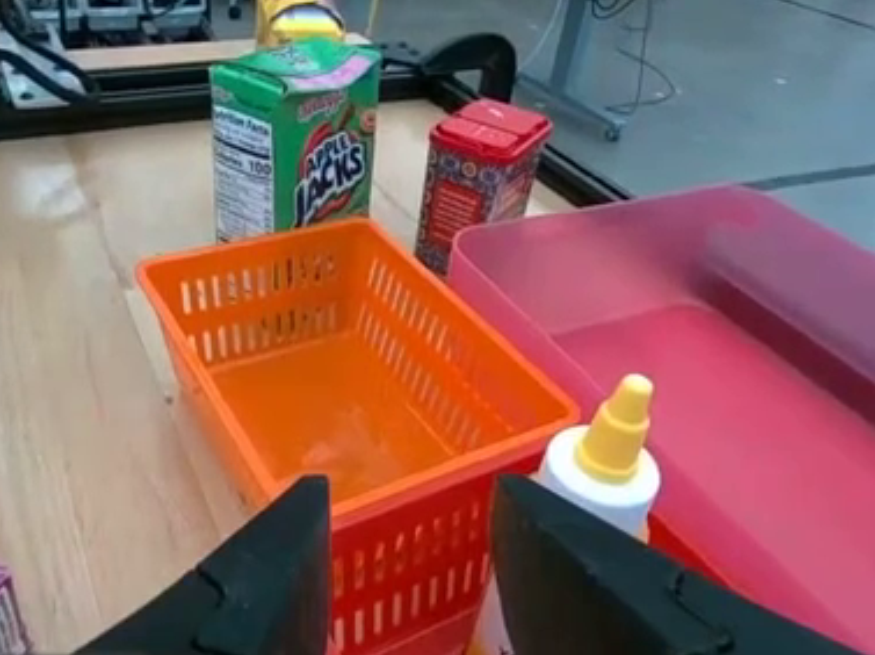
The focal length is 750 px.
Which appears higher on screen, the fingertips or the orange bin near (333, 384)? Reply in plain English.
The orange bin near (333, 384) is higher in the image.
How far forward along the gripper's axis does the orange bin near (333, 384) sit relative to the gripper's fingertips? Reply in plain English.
8.8 inches forward.
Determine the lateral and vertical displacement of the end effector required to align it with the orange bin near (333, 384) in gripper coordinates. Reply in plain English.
It's 0.5 inches to the left and 2.7 inches down.
